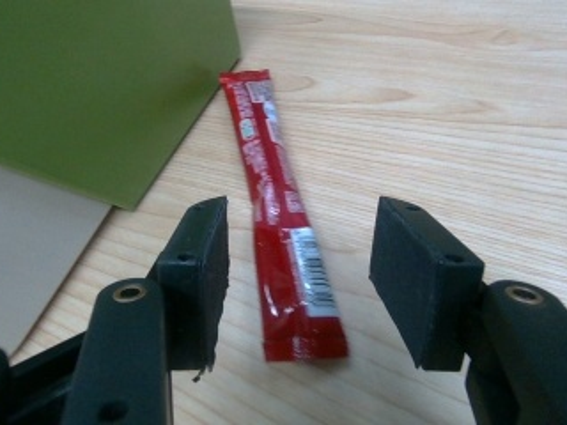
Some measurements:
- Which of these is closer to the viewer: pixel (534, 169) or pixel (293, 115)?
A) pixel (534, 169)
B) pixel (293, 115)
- A
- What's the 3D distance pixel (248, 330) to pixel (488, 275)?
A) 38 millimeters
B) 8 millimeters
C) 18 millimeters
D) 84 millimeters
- D
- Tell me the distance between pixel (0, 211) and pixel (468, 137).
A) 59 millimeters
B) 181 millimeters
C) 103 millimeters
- B
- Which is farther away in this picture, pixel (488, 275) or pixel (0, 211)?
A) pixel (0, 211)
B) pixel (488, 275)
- B
